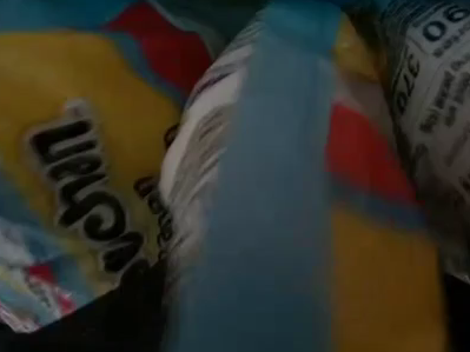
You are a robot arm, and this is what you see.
end effector to the packet @ column 45, row 79 axial: 2.4 cm
the packet @ column 45, row 79 lateral side: left
up-down alignment to the packet @ column 45, row 79, tool frame: 5.0 cm up
